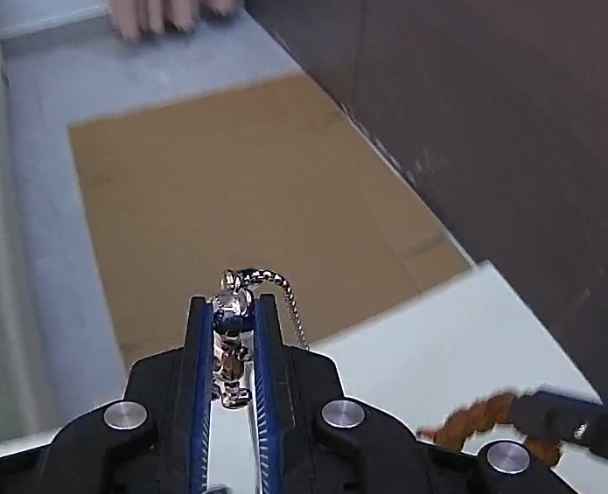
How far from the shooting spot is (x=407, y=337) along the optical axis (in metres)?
0.43

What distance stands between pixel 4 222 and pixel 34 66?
37.58 inches

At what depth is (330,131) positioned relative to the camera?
1.30 meters

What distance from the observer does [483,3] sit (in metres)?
0.80

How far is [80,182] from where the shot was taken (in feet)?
3.70

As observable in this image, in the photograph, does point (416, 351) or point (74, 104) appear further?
point (74, 104)

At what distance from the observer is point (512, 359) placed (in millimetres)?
413

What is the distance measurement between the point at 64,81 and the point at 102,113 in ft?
0.75

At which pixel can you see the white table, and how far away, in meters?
[473,316], 0.438 meters

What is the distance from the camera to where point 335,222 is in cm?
110.2

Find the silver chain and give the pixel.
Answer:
[287,307]

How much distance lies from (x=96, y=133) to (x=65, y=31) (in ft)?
1.69

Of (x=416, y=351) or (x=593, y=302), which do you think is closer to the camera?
(x=416, y=351)

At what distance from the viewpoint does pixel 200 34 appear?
1.59 meters

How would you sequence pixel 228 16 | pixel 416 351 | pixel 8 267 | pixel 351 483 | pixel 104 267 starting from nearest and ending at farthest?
pixel 351 483 < pixel 416 351 < pixel 8 267 < pixel 104 267 < pixel 228 16

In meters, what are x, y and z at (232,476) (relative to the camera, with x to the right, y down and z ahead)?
(-0.044, 0.159, 0.344)

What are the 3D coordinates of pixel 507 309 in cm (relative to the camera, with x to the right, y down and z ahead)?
(17.7, 5.8, 44.3)

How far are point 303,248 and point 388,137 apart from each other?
0.35 m

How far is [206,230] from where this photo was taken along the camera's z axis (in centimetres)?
106.4

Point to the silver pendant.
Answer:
(234, 347)
